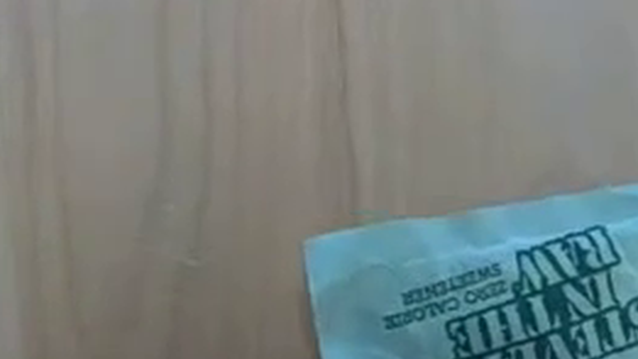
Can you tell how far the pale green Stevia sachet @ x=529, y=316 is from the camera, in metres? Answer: 0.112 m.
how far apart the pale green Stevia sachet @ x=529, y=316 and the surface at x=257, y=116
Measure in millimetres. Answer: 47 mm.
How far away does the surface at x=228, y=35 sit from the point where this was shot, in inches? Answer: 4.3 in.
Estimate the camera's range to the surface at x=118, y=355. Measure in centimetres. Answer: 10.3 cm.
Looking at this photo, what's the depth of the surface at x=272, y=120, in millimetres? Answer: 110 mm.
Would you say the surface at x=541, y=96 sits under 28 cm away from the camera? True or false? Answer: True.
